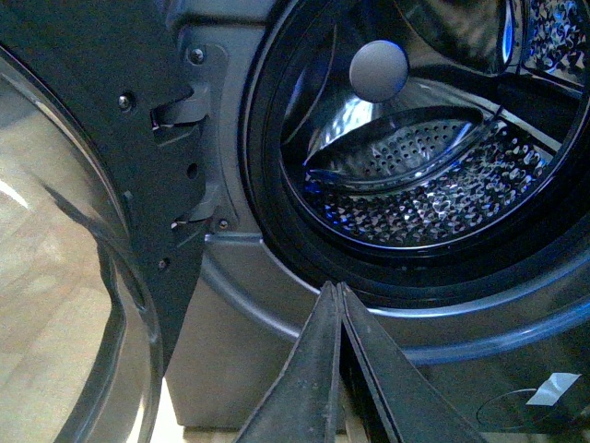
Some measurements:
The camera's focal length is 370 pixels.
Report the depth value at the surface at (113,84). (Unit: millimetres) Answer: 179 millimetres
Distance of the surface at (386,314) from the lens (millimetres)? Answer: 405 millimetres
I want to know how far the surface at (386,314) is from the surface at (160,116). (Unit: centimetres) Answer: 30.2 centimetres
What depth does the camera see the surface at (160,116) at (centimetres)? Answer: 24.0 centimetres
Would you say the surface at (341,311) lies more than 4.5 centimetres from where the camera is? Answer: yes
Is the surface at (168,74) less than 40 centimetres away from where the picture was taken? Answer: yes
